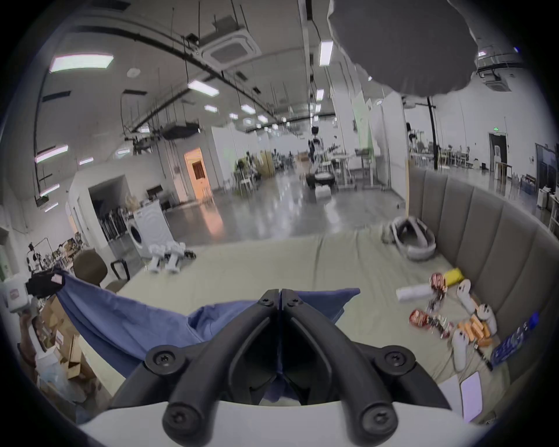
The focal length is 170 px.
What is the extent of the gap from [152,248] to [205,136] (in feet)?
23.23

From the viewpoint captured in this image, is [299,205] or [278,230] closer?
[278,230]

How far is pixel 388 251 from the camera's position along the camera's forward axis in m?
0.68

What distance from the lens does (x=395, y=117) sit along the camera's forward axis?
1813 mm

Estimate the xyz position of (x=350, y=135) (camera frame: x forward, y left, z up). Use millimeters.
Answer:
(4865, -2439, 3041)

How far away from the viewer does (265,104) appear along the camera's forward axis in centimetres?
656.5

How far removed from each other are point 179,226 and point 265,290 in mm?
4056

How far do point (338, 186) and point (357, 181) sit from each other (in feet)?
2.75

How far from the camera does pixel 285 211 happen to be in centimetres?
310.1

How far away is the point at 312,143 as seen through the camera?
3.61 metres

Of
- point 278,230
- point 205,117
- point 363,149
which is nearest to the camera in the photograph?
point 278,230

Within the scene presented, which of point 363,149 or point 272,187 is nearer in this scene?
point 363,149

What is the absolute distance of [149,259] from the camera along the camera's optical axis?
7.486 ft

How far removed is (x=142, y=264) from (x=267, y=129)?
7.02m

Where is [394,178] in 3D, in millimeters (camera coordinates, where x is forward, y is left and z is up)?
(2562, -2164, 849)

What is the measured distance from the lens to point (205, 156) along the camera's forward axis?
6593 mm

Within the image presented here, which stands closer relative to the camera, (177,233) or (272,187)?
(177,233)

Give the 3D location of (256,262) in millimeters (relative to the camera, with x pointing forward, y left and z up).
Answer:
(873, 126, -209)

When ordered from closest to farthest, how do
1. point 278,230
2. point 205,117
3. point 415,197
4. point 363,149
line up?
point 415,197, point 278,230, point 363,149, point 205,117

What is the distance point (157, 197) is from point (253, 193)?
4756 mm

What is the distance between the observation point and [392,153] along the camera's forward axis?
240.9 cm

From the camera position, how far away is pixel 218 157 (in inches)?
255.98

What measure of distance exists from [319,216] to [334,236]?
65.55 inches
